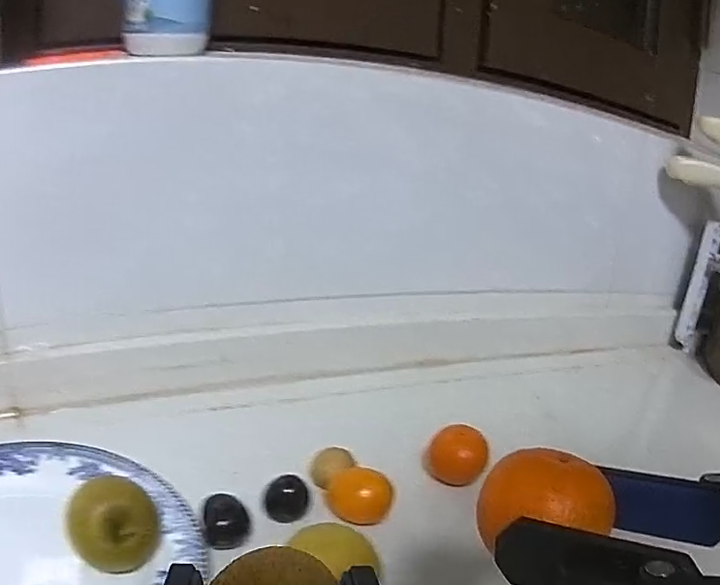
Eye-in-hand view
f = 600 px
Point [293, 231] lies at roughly 44.8 cm from the camera.
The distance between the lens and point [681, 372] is 62.3 cm.
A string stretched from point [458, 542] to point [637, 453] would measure 21.2 cm.
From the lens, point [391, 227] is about 48.2 cm away.
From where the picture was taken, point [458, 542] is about 32.1 cm away.
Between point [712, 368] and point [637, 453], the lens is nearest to point [637, 453].
